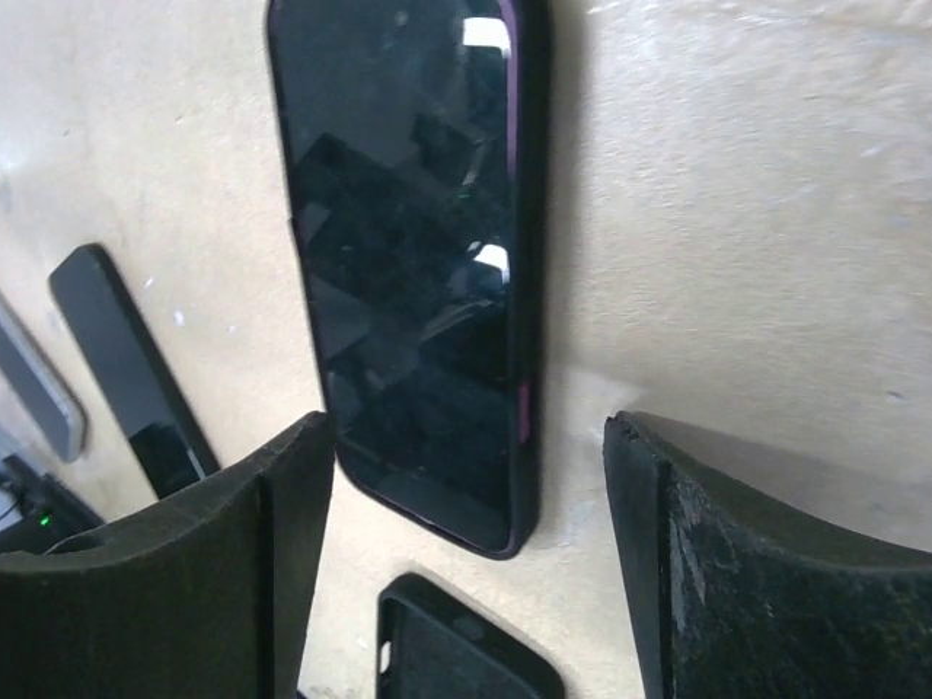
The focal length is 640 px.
fingertips to the glossy black slab phone near (411, 76), forward component along the gripper's pointing direction only (m)? Roughly is fine.
=> Moving straight along its axis, the tool tip reaches the level of the glossy black slab phone near (411, 76) after 0.05 m.
Sighting down the gripper, is the glossy black slab phone near (411, 76) within 0.03 m of that line? Return a boolean.
=> False
